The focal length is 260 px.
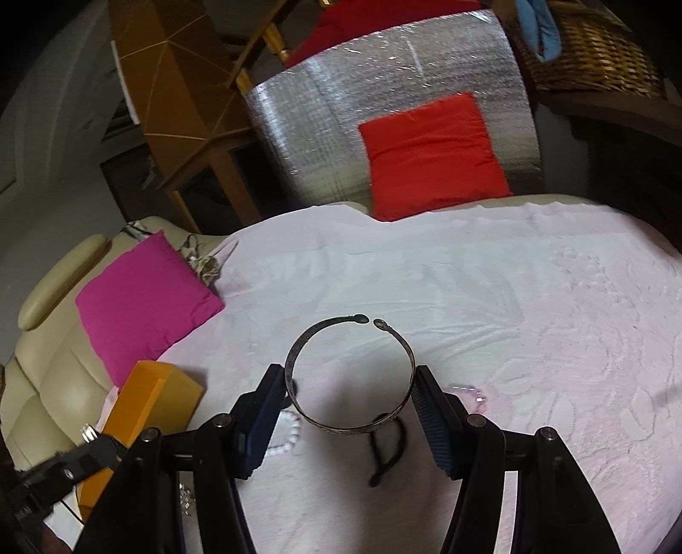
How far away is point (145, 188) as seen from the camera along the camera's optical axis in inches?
129.68

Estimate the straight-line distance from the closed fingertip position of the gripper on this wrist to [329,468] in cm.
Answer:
13.2

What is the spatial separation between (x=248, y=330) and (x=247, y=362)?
0.09 meters

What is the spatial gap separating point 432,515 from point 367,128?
959 millimetres

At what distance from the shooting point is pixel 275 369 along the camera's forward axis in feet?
0.37

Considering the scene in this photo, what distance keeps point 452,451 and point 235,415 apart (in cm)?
7.3

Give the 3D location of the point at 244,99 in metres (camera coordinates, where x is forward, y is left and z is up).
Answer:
(0.779, 0.411, 0.823)

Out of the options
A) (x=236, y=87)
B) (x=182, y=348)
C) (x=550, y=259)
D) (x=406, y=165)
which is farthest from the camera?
(x=236, y=87)

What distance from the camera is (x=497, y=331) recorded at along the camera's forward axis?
237 mm

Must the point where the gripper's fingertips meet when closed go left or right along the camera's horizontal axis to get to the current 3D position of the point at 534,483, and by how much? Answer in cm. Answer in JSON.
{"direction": "right", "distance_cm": 5.3}

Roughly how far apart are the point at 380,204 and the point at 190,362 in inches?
24.63

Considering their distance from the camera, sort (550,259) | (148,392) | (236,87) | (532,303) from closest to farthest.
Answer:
(532,303) → (550,259) → (148,392) → (236,87)

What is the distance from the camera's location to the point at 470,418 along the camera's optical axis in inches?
2.93

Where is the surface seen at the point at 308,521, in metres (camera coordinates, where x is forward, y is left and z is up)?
(0.159, 0.030, -0.184)

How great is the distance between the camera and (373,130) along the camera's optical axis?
0.73 meters

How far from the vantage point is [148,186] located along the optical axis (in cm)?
329.3

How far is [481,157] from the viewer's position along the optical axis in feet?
1.90

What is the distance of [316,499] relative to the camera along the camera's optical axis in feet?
0.58

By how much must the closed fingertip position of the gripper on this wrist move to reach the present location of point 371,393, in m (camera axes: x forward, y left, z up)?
(0.116, -0.025, -0.055)

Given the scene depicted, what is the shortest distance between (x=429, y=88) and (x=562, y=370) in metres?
0.87

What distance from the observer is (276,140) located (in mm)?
891

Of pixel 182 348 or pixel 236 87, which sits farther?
pixel 236 87

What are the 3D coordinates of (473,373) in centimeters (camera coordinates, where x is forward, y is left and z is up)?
(21.4, -11.9, -6.7)

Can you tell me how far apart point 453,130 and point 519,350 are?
0.70m

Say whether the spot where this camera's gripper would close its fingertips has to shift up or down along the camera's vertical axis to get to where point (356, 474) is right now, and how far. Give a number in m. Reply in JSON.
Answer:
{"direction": "down", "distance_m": 0.109}

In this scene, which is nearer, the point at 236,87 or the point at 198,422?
the point at 198,422
